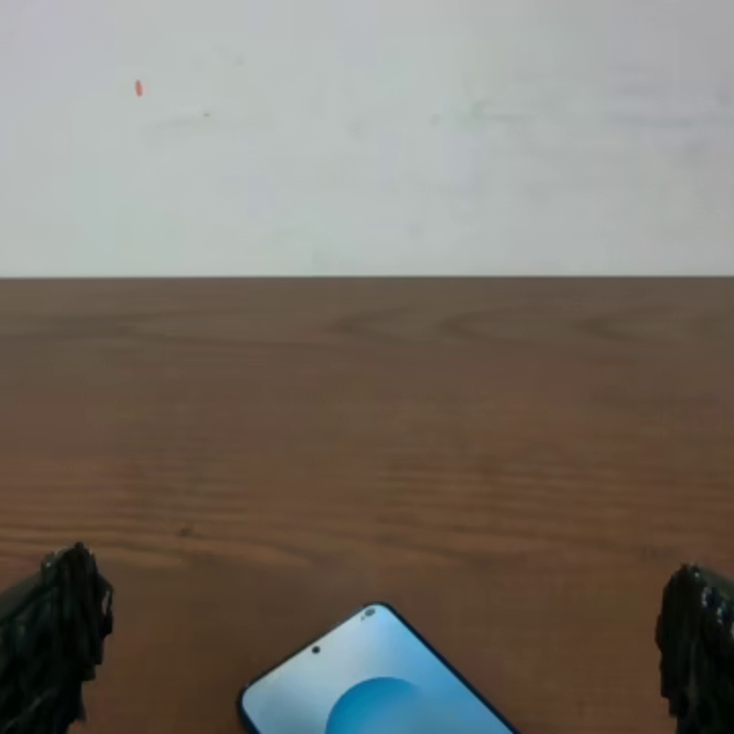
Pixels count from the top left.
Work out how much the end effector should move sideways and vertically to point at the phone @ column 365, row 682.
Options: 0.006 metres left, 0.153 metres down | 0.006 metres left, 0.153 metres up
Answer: 0.006 metres left, 0.153 metres down
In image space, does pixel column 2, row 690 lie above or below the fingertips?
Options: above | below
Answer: below
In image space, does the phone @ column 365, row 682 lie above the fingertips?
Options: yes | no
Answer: no
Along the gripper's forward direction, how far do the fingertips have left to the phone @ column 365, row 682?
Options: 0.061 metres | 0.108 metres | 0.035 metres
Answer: 0.108 metres
